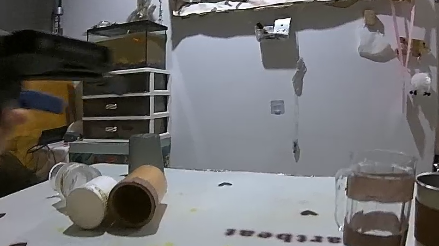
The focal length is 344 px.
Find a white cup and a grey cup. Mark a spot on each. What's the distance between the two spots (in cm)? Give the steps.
White cup: pixel (88, 205), depth ≈ 44.7 cm
Grey cup: pixel (146, 155), depth ≈ 60.6 cm
Gap across the image ≈ 8.8 cm
Depth gap = 60.6 − 44.7 = 15.9 cm
Total distance = √(gap across the image² + depth gap²) = √(8.8² + 15.9²) = 18.2 cm
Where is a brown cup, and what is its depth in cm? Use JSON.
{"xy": [137, 198], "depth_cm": 49.8}
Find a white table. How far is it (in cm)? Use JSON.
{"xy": [250, 217], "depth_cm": 51.7}
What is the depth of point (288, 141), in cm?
134.2
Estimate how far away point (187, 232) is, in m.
0.460
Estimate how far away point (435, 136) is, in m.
1.173
